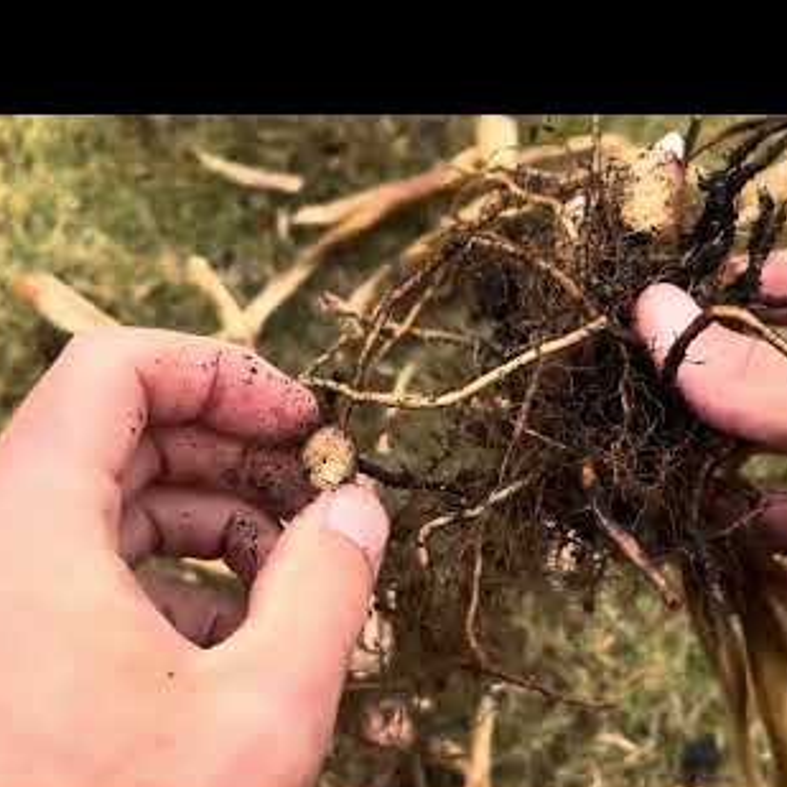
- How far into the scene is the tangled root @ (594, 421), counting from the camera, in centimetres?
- 51.4 cm or so.
